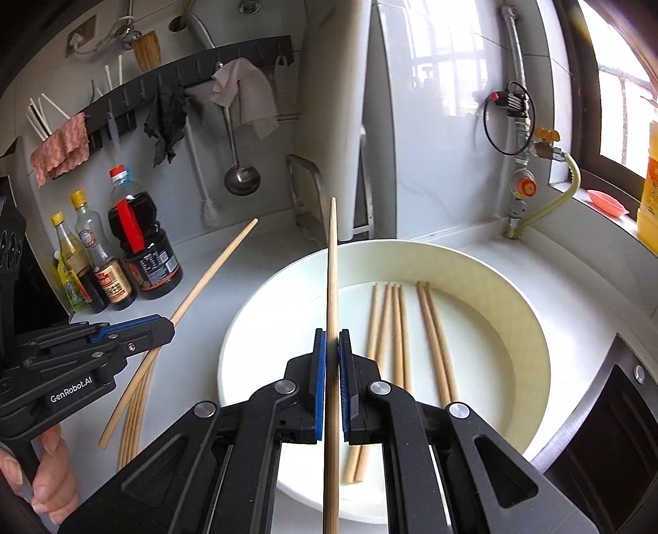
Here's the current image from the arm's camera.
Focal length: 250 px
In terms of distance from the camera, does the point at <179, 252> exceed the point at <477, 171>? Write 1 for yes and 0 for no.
1
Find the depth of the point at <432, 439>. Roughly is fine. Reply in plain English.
The depth is 61 millimetres.
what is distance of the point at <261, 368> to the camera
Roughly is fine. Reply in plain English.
Approximately 244 millimetres.
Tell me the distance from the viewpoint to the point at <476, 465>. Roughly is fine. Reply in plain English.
About 41 millimetres.
